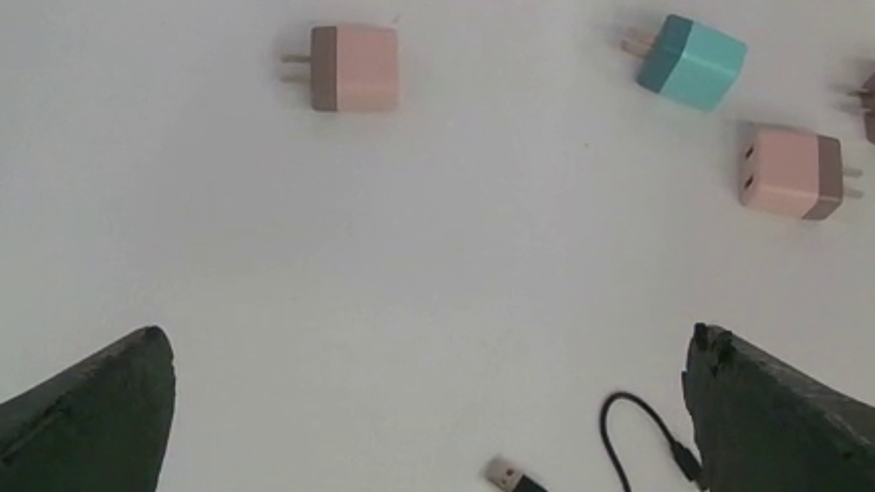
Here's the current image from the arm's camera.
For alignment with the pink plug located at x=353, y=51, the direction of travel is left.
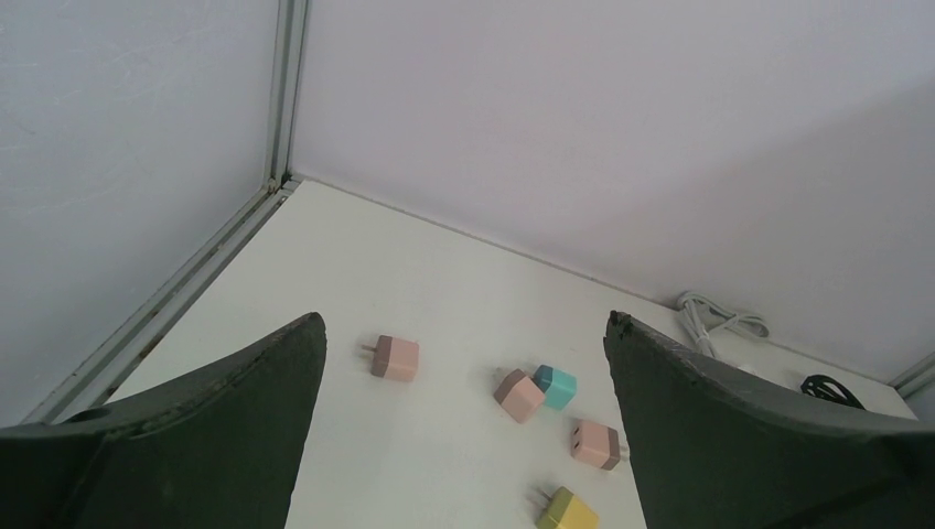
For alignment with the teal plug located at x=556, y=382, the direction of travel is right.
